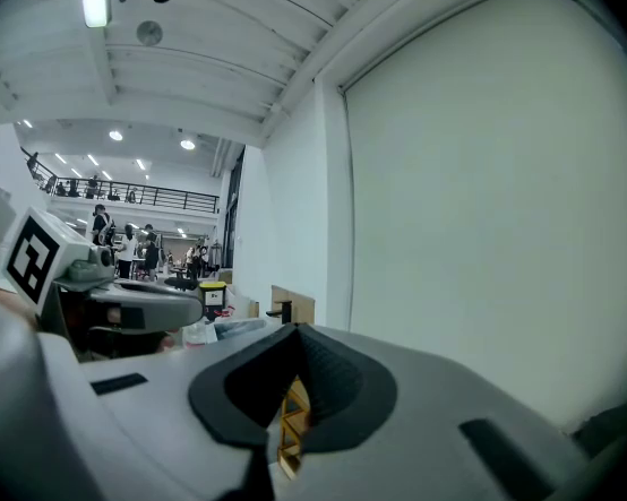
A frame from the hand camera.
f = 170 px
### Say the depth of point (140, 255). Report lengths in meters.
Measured from the camera, point (140, 255) is 3.32 meters away.

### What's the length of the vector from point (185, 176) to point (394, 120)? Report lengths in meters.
A straight line from point (185, 176) to point (394, 120) would be 7.91 meters long.

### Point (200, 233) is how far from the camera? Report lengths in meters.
The estimated depth of point (200, 233) from the camera is 6.00 meters.

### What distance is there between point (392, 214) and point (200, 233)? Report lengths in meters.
Point (392, 214) and point (200, 233) sit about 7.20 meters from each other.

